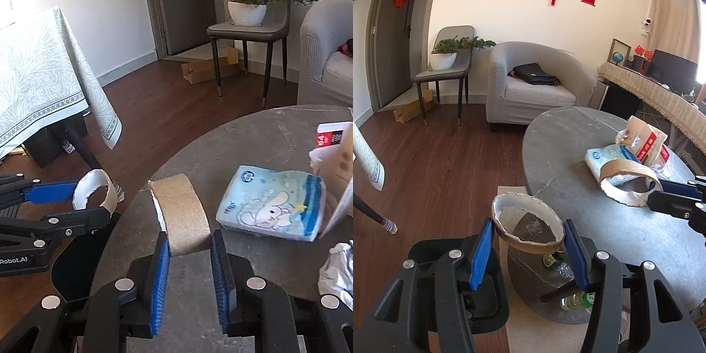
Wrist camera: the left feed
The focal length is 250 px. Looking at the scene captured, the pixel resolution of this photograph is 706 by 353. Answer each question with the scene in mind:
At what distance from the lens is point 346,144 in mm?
149

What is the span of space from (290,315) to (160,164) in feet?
3.335

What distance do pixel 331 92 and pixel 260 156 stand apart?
2.773 feet

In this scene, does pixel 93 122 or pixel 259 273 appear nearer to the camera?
pixel 259 273

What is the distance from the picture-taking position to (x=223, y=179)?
0.733ft

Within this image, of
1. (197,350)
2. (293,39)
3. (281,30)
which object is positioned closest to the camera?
(197,350)

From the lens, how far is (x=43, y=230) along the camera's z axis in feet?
0.450

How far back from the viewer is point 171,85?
1697mm

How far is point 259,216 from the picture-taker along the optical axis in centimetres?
16.4

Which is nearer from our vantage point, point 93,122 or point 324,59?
point 324,59

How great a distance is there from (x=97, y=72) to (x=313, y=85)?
168.9cm

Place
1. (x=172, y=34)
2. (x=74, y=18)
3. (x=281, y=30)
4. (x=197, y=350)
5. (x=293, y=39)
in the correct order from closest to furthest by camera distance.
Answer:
(x=197, y=350), (x=281, y=30), (x=293, y=39), (x=74, y=18), (x=172, y=34)

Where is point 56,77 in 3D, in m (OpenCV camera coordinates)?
(-0.297, -0.240, 0.513)

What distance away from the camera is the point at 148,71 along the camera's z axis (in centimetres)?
204.3

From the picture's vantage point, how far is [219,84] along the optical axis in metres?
1.404

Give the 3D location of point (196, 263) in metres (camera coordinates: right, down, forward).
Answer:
(0.014, 0.063, 0.168)

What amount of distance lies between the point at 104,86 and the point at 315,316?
7.066ft

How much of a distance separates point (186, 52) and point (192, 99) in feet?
3.660

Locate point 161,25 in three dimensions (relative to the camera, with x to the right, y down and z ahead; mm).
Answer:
(-162, -1451, 2031)

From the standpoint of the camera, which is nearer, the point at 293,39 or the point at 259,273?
the point at 259,273

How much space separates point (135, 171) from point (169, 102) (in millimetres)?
627

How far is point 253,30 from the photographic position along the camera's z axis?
1046 mm

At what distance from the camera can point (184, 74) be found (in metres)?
1.758
